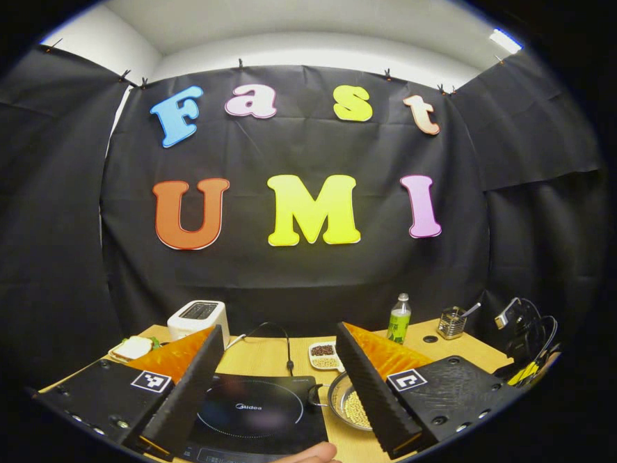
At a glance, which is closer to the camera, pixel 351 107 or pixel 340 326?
pixel 340 326

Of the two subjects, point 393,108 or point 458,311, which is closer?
point 458,311

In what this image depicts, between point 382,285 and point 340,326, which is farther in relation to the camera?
point 382,285

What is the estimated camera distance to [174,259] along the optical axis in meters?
0.692

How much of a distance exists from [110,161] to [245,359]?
1.030 m

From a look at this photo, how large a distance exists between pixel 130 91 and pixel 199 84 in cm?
41.9

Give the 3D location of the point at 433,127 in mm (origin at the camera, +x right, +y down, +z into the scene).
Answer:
(619, -561, 834)

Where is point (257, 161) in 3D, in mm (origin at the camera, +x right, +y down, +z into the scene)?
(-178, -289, 750)

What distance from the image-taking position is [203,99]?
2.362ft

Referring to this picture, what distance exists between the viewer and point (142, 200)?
0.674m

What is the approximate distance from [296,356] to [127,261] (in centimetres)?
74.6

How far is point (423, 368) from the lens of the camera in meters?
0.065

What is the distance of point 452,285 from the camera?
75.6 cm

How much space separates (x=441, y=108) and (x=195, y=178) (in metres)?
1.236

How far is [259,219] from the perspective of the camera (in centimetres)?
73.7

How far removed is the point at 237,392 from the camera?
28.8 centimetres

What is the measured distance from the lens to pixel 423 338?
557mm
